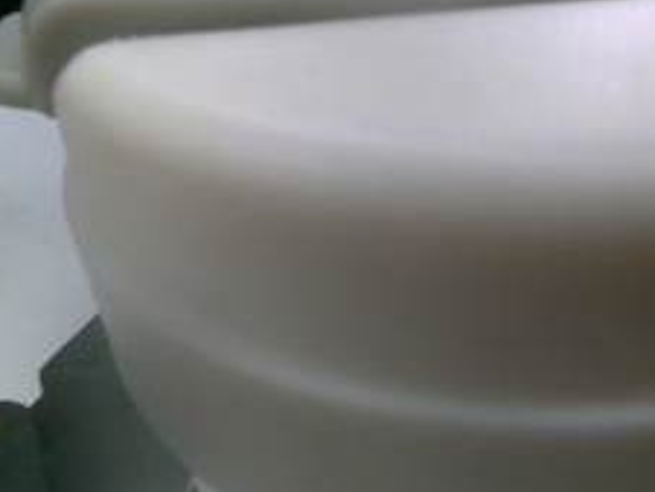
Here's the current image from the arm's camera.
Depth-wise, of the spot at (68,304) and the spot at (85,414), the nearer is the spot at (85,414).
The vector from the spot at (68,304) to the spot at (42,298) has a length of 1.0 cm.
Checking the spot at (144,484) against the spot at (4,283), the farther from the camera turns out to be the spot at (4,283).
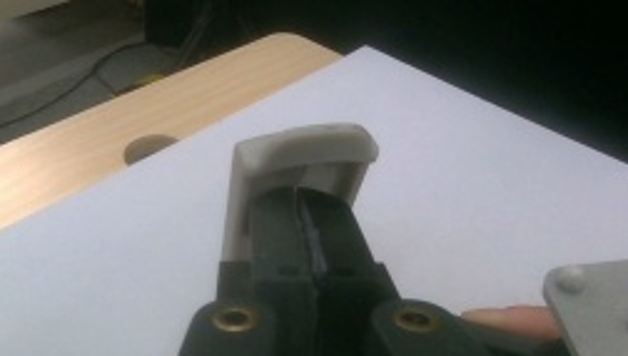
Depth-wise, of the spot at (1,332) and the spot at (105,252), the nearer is the spot at (1,332).
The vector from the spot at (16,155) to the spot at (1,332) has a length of 17.3 cm.
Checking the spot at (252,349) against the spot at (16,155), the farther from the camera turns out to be the spot at (16,155).
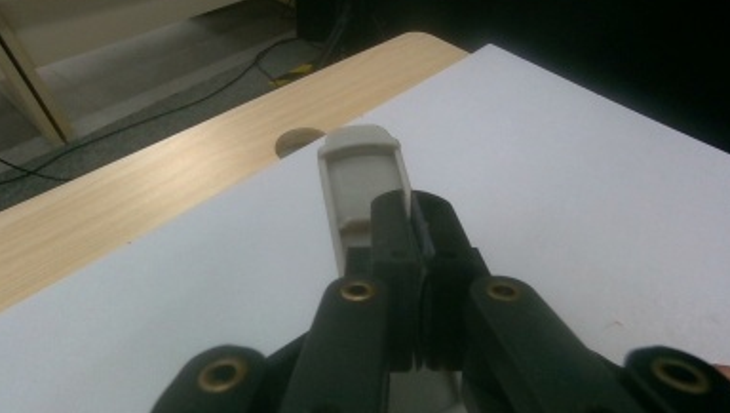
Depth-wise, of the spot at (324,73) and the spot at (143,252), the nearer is the spot at (143,252).
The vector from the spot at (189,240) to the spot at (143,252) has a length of 2.7 cm.
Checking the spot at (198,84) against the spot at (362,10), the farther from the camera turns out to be the spot at (198,84).
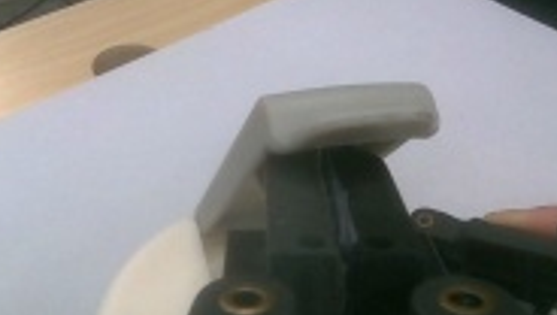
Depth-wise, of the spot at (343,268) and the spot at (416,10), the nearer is the spot at (343,268).
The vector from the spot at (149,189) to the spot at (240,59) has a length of 12.4 cm.
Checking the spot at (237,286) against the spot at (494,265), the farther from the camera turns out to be the spot at (494,265).
